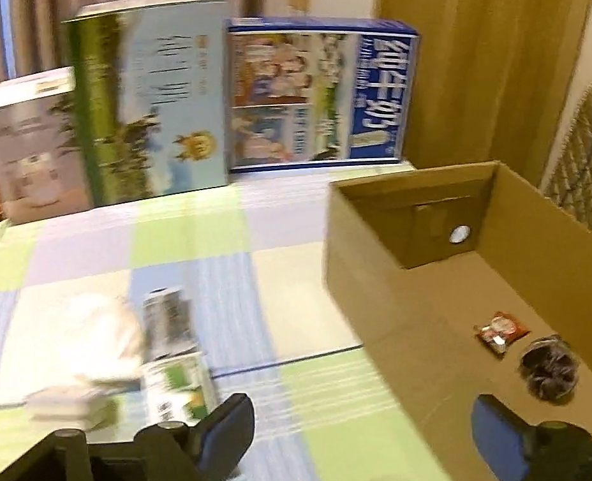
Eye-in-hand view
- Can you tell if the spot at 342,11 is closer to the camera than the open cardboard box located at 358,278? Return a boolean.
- false
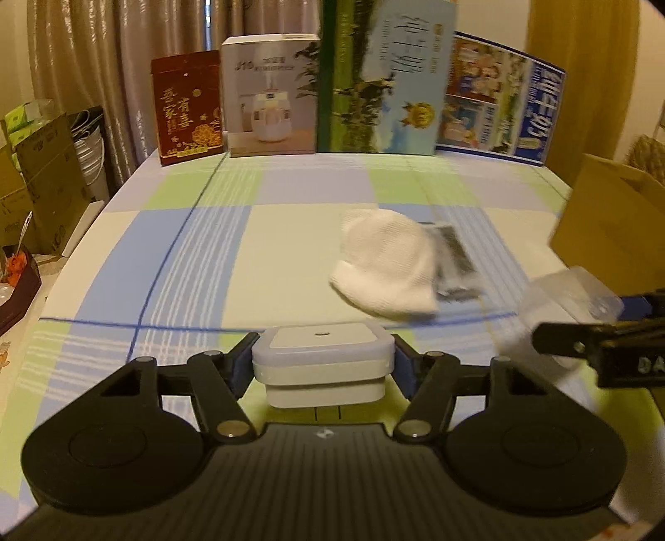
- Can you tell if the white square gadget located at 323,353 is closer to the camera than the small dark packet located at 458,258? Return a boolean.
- true
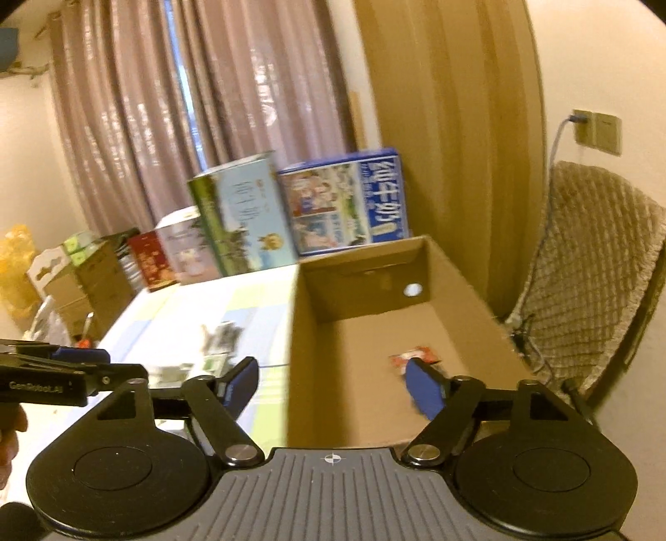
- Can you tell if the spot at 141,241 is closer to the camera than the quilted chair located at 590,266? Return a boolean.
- false
